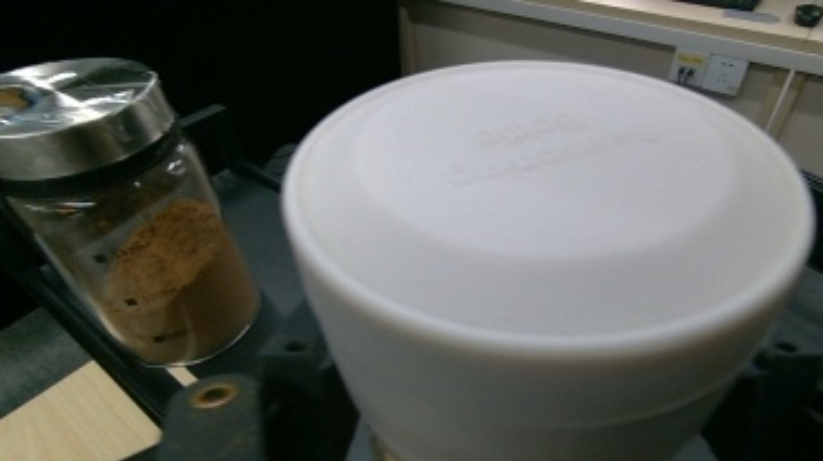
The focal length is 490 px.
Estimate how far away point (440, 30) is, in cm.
160.1
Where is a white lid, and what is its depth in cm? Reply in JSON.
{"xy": [536, 201], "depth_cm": 5.7}
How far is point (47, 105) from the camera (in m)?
0.143
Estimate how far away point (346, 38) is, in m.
1.427
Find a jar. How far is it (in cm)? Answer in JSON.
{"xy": [105, 188], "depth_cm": 14.8}
